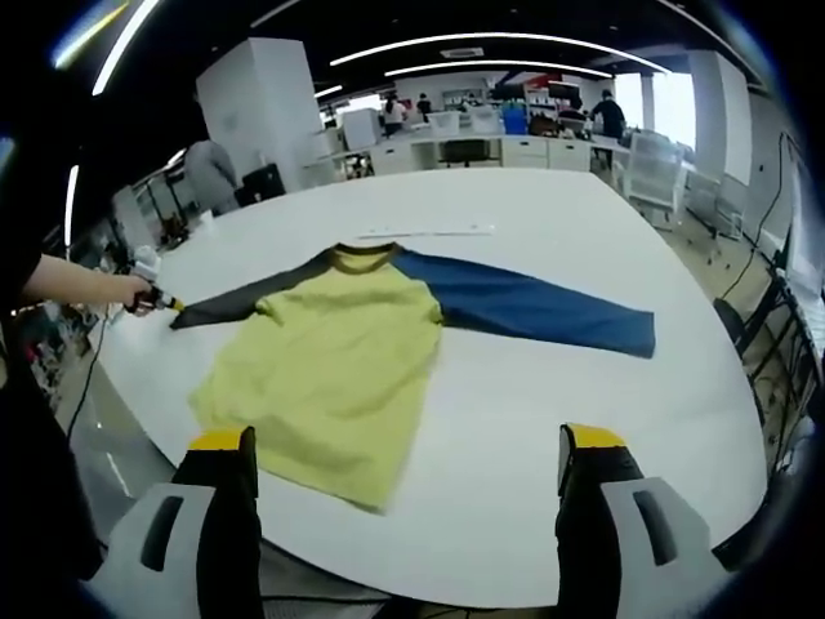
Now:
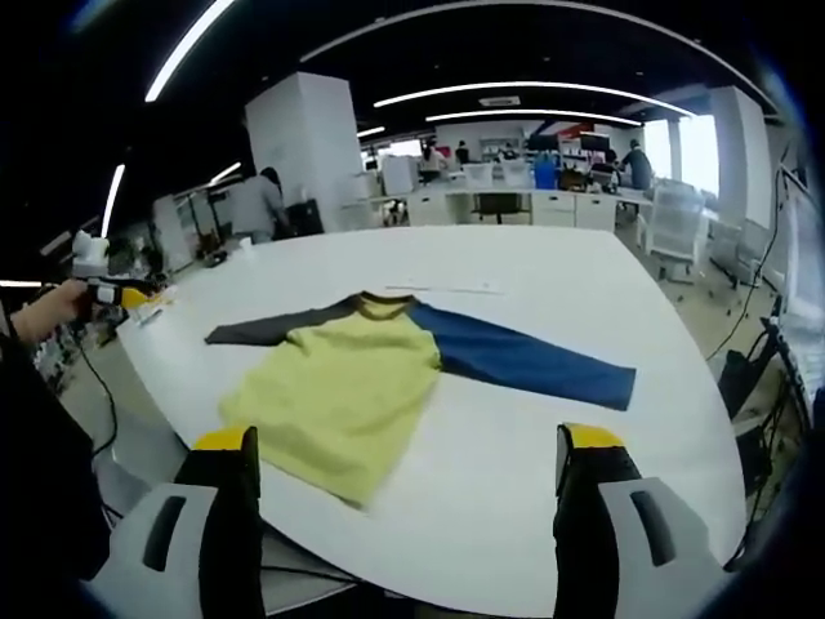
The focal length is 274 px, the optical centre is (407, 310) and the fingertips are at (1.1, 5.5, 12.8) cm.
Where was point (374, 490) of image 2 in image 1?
[388, 488]
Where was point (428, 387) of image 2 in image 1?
[431, 348]
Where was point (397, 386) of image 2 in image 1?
[393, 350]
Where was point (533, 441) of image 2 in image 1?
[554, 402]
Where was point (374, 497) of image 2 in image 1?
[389, 496]
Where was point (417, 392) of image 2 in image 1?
[417, 356]
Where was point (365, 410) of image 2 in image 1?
[358, 385]
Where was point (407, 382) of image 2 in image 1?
[405, 344]
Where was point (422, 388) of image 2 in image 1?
[423, 351]
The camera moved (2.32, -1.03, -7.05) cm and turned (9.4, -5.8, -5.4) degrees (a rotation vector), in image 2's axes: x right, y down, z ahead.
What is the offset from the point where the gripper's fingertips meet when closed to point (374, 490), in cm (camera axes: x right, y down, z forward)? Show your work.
Same point in image 1: (388, 488)
Lens distortion: too large to triangulate
Depth ≈ 25.1 cm
Right of the camera ≈ -3.6 cm
Down from the camera ≈ 19.8 cm
From the fingertips = (right, down, depth) − fingertips = (-3.6, 19.8, 25.1) − (1.1, 5.5, 12.8) = (-4.7, 14.3, 12.3) cm
Would closing now pinch that exact spot? no
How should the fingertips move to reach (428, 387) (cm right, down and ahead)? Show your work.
Same point in image 1: (431, 348)
Lens distortion: small
Corrected for the turn = (431, 348) rotated by (-9.4, 5.8, 5.4) degrees = (455, 400)
Disparity in x = 455 − 428 = 27 px
Pixels from centre = 455 − 407 = 48 px
Depth = (focal length × move right − pixels from centre × move ahead) / disparity = (274 × 2.32 − 48 × (-7.05)) / 27 = (635.68 − (-338.4)) / 27 = 974.08 / 27 = 36.1 cm
Right of the camera ≈ 2.9 cm
Down from the camera ≈ 10.5 cm
From the fingertips = (right, down, depth) − fingertips = (2.9, 10.5, 36.1) − (1.1, 5.5, 12.8) = (1.8, 5.0, 23.3) cm
Would closing now pinch that exact spot? no
